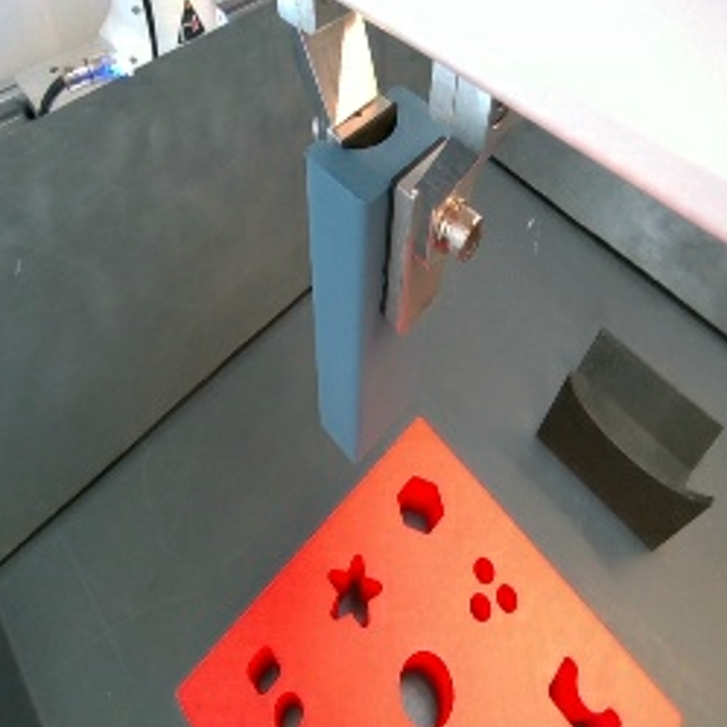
Is point 503,623 more remote from the camera than point 129,141?
No
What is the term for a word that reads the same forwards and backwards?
A palindrome
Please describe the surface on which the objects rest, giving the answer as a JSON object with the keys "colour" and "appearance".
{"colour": "grey", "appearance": "flat and smooth"}
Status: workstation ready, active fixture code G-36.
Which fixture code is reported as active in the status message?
G-36
Give me the range from the camera to point 477,319. Measure in centimetres. Answer in a sentence.
The camera is separated from point 477,319 by 49.5 cm.
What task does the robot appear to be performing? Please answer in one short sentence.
The robot appears to be holding a block in its gripper near a board with shaped holes, possibly to insert it.
What's the z-distance of point 191,442 from the camera, in centimetres? Answer in a sentence.
Relative to the camera, point 191,442 sits at a depth of 40.9 cm.
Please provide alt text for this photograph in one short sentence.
A metal gripper holds a long blue block above a grey surface, beside a red board with cut-out shapes and a dark curved block.
Checking: how far is the red board near 395,620 from my camera right now, in centimetres? Answer in a sentence.
In camera coordinates, the red board near 395,620 has a depth of 30.6 cm.
